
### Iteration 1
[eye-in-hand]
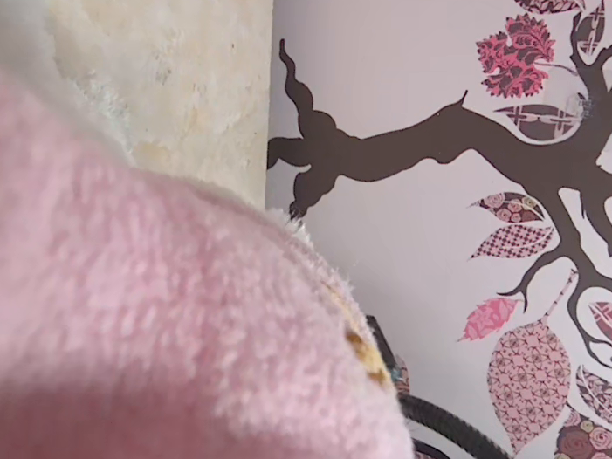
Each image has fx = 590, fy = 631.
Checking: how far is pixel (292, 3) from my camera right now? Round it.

Around 29 in


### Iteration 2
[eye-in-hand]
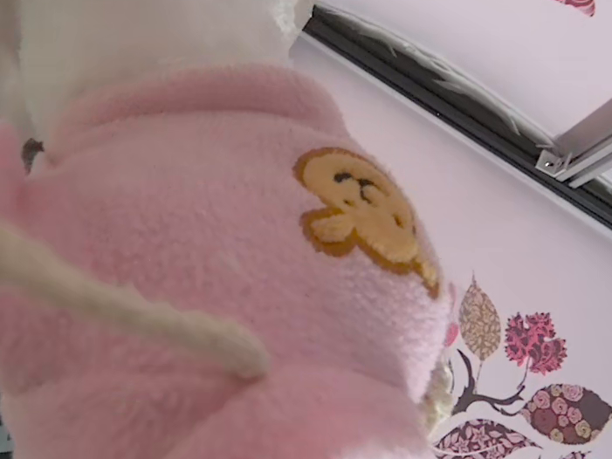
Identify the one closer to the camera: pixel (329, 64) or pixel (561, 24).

Pixel (561, 24)


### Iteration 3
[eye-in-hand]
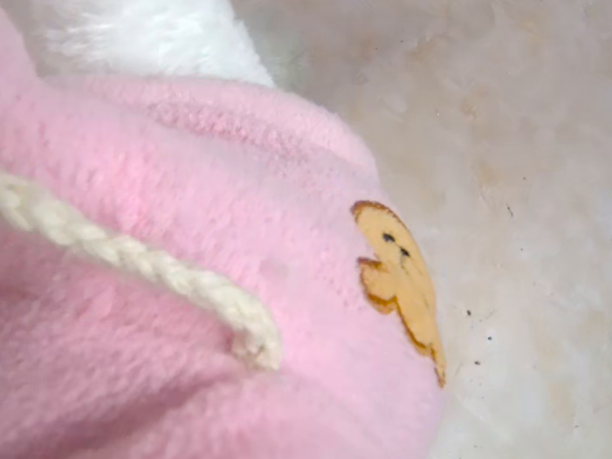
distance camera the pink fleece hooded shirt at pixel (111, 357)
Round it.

Around 3 in

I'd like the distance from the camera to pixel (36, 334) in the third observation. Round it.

Around 3 in

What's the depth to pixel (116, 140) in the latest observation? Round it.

Around 3 in

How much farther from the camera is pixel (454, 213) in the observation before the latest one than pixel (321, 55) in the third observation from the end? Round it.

5 in

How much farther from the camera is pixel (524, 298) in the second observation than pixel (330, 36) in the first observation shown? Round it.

4 in

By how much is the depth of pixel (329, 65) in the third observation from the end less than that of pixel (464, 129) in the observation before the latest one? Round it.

6 in

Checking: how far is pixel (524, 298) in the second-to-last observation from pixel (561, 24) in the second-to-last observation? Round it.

Around 13 in

